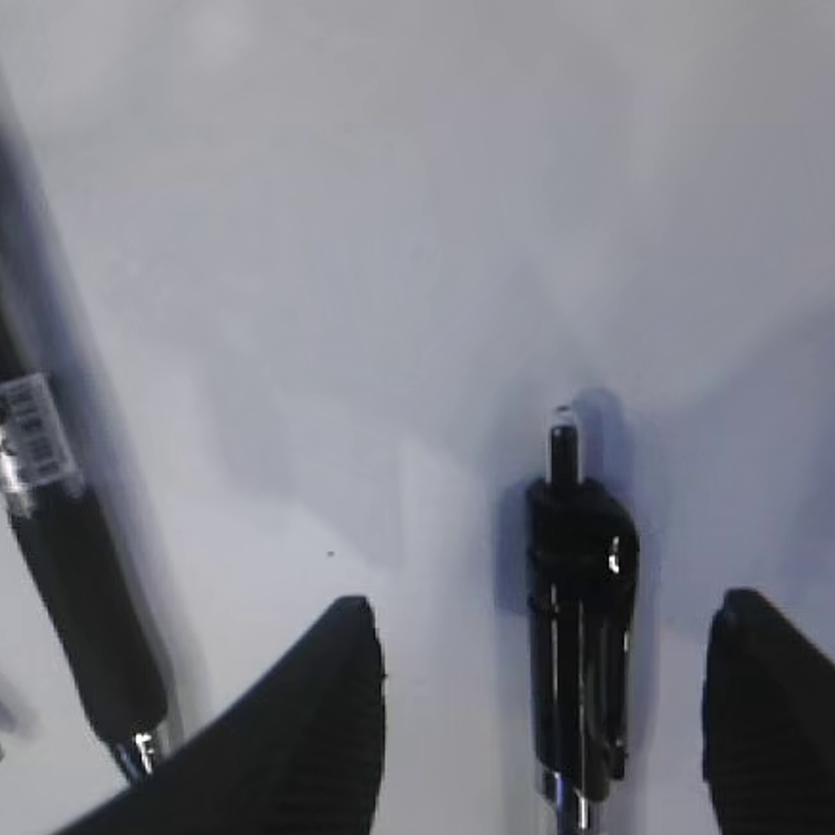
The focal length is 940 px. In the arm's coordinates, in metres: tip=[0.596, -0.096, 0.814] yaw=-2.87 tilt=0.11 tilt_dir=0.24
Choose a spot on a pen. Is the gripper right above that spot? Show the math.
Pen: pixel (54, 508)
Spot straight below the gripper: (544, 576)
Error right in the picture ~ -0.071 m
Error up in the picture ~ 0.006 m
Picture right, in the arm's axes = (cos(yaw), sin(yaw)) = (cos(-2.87), sin(-2.87)) = (-0.963, -0.268)
Picture up, in the arm's axes = (-sin(yaw), cos(yaw)) = (0.268, -0.963)
Move = error right * picture right + error up * picture up = -0.071 * (-0.963, -0.268) + 0.006 * (0.268, -0.963) = (0.070, 0.013) m
Target = tip + move = (0.596, -0.096) + (0.070, 0.013) = (0.666, -0.083) m
Distance to move = sqrt(0.070**2 + 0.013**2) = 0.071 m
Lined up (within 0.02 m)? 0.071 >= 0.02, so no
